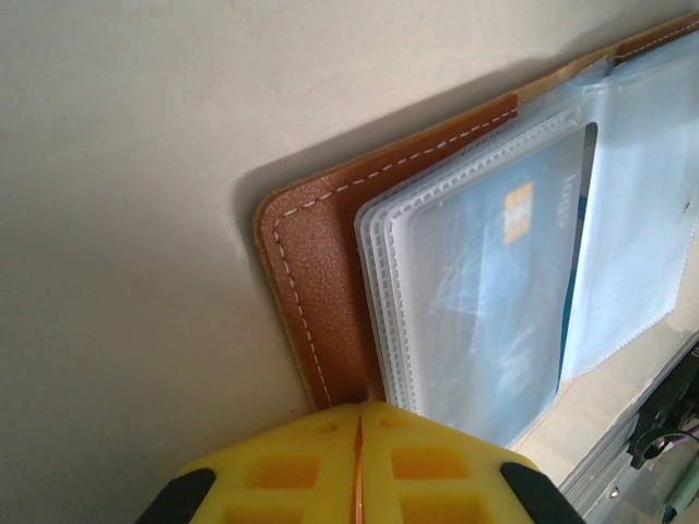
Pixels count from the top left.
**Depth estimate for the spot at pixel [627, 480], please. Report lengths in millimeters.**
It's roughly 343mm from the lens.

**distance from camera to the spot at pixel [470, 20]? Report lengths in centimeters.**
7.6cm from the camera.

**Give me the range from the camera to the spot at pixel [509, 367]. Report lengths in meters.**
That's 0.112m.

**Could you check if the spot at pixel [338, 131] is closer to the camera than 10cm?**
Yes.

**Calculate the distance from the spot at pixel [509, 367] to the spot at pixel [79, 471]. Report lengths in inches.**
Best guess: 3.8in.

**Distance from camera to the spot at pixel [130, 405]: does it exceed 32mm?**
Yes.

